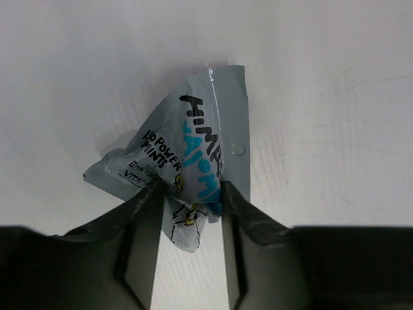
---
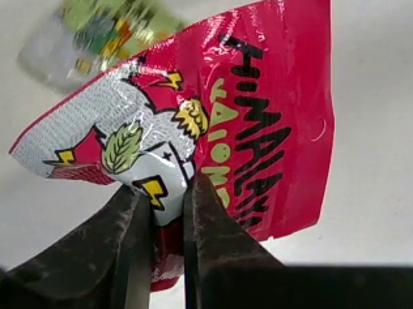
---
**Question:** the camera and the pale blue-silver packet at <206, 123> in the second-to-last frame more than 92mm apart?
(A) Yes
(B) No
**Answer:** A

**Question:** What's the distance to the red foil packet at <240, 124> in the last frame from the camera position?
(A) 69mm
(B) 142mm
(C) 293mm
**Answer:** B

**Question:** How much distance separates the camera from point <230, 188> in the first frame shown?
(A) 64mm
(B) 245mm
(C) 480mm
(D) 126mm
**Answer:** D

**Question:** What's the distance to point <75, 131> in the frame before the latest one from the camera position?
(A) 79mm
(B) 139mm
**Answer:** B

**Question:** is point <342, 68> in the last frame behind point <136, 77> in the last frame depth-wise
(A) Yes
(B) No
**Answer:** A

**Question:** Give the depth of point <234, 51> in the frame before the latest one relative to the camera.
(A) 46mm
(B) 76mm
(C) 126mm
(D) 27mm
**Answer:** C

